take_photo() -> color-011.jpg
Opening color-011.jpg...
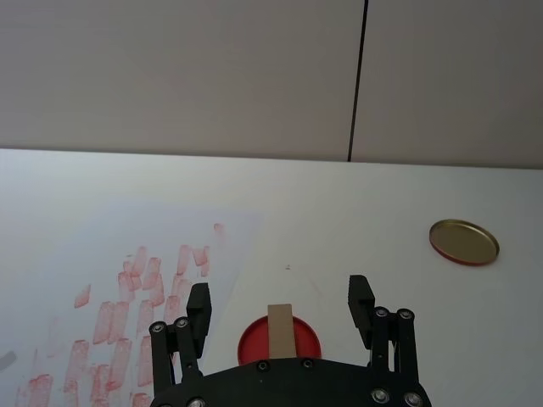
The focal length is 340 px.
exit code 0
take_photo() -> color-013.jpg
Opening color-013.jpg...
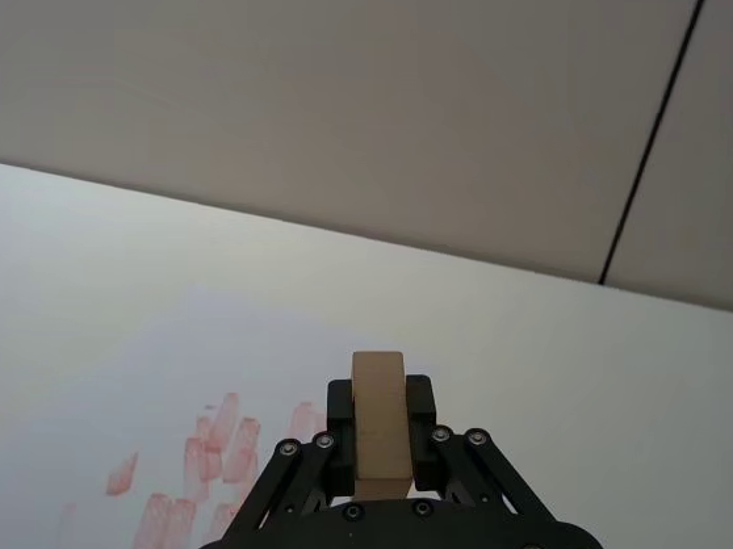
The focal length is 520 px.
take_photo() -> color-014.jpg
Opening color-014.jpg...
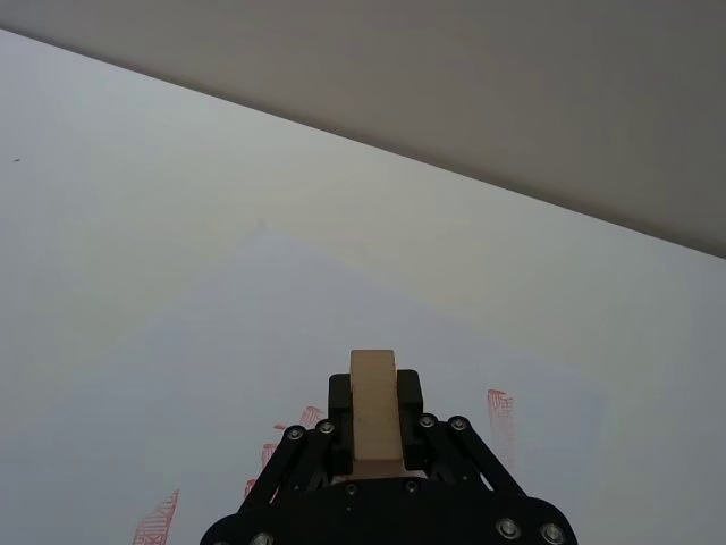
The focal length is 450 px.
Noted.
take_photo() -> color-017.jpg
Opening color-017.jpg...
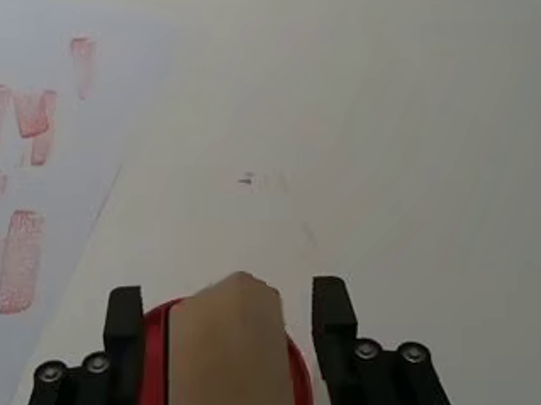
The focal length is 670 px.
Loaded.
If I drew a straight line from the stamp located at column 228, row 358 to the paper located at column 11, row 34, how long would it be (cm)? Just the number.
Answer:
21.0
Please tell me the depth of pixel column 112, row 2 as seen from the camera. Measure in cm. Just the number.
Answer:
31.7
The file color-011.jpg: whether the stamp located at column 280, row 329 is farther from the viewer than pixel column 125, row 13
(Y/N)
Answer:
N
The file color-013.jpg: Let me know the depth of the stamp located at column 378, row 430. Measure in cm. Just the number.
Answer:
15.6
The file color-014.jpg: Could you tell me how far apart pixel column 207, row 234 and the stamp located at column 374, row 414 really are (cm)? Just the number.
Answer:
15.2
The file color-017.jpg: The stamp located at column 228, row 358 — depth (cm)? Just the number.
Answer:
16.2
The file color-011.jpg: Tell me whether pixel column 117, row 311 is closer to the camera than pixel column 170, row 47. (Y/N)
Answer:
Y
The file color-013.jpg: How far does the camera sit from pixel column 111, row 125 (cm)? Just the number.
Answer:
48.8
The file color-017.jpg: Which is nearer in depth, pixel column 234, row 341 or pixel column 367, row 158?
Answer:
pixel column 234, row 341
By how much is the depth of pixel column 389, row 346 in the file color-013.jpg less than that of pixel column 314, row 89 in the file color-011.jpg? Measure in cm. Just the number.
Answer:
6.3
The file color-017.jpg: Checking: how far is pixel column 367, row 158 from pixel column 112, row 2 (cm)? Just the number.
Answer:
14.6
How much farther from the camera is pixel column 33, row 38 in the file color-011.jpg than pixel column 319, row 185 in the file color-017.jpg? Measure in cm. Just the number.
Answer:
16.3
